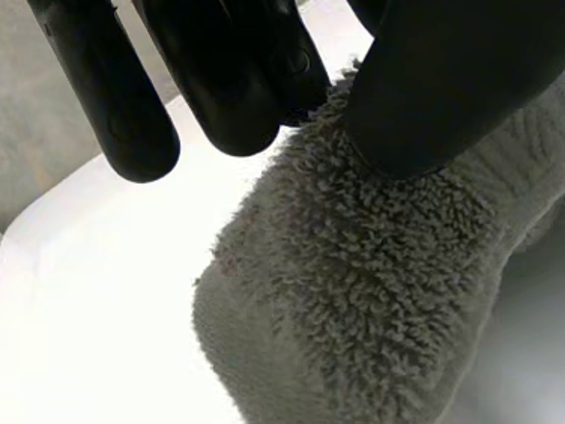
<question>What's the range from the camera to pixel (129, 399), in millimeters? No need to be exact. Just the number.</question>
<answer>382</answer>
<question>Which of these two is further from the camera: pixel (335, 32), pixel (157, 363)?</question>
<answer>pixel (335, 32)</answer>
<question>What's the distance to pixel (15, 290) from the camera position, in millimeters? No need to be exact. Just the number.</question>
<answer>608</answer>
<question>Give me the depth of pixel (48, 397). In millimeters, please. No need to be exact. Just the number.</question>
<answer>439</answer>
